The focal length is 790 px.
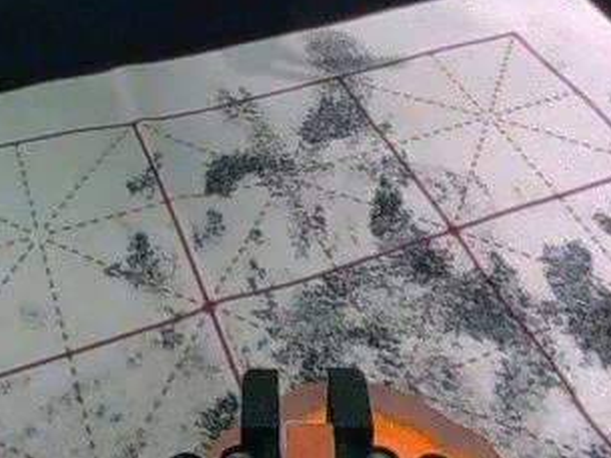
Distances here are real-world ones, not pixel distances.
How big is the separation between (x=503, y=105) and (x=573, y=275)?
94mm

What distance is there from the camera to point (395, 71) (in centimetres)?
36.6

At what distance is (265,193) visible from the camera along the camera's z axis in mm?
314

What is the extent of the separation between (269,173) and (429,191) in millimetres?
65

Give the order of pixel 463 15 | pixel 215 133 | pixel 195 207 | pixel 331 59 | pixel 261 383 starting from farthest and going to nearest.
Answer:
1. pixel 463 15
2. pixel 331 59
3. pixel 215 133
4. pixel 195 207
5. pixel 261 383

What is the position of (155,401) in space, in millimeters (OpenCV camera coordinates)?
(-48, 54, 255)

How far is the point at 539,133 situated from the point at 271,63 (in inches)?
4.92

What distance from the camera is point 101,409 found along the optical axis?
0.252 meters

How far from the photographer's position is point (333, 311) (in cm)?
28.0

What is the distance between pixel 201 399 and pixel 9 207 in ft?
0.364

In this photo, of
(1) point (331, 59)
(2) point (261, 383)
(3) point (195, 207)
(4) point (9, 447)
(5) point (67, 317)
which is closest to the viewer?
(2) point (261, 383)

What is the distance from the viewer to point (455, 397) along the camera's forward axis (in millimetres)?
261

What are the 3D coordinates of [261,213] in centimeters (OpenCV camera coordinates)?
(-1.7, -0.7, 30.6)

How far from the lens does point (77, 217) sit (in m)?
0.299

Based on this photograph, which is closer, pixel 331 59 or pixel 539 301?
pixel 539 301

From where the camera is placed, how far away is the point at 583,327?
0.921ft

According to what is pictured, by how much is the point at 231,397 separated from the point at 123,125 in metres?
0.134

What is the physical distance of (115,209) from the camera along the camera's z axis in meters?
0.302

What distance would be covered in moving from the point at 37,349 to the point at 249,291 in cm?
7.4

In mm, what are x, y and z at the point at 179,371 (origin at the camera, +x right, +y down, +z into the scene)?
(-41, 46, 262)

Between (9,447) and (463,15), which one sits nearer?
(9,447)

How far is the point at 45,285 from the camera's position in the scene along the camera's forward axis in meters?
0.279

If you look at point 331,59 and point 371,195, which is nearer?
point 371,195
